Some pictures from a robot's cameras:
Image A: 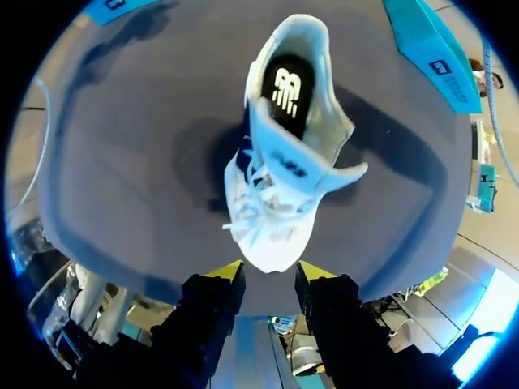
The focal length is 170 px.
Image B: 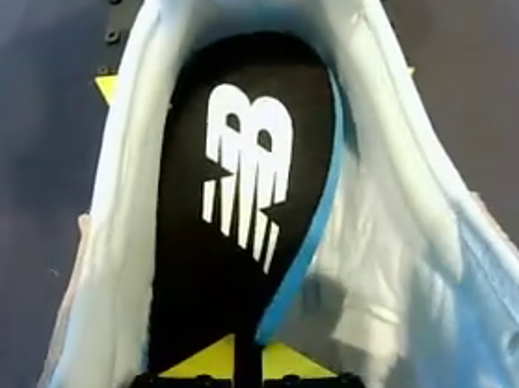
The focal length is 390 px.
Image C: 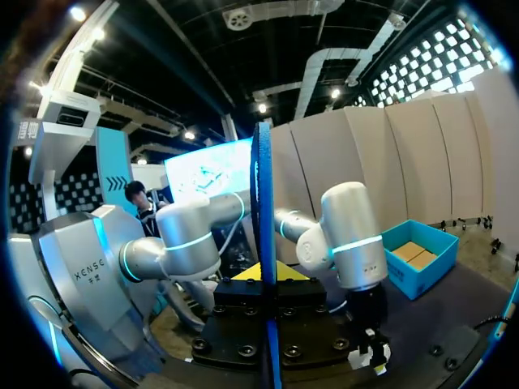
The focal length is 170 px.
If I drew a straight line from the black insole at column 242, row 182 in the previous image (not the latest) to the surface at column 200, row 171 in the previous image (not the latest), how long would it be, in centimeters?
1.4 centimeters

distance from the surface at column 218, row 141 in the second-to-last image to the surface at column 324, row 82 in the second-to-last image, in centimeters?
3.8 centimeters

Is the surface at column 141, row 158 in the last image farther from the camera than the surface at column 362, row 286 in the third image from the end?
Yes

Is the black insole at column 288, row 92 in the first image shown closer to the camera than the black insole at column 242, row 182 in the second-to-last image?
No

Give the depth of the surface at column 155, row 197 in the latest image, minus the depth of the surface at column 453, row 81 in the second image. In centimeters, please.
206.1 centimeters

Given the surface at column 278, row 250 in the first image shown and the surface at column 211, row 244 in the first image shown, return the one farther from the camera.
The surface at column 211, row 244 in the first image shown

